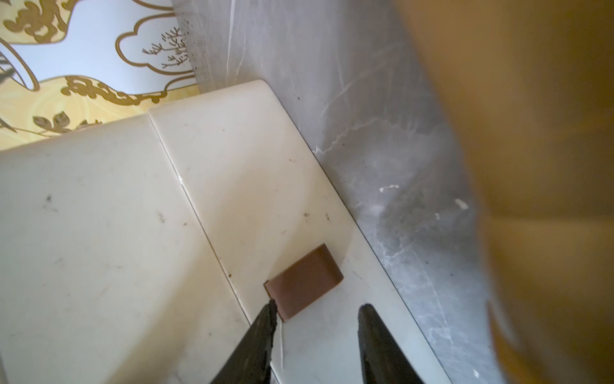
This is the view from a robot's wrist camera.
point (137,365) z-depth - 8.7 centimetres
depth of point (274,157) - 13.3 centimetres
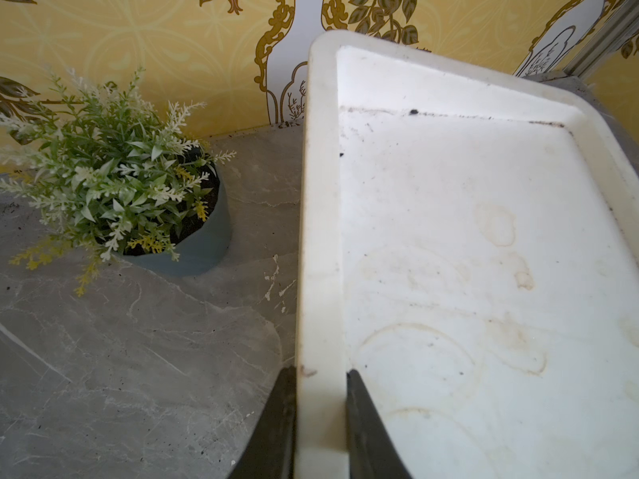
point (201,173) z-depth - 24.9 centimetres
depth of point (407,462) - 10.1 centimetres
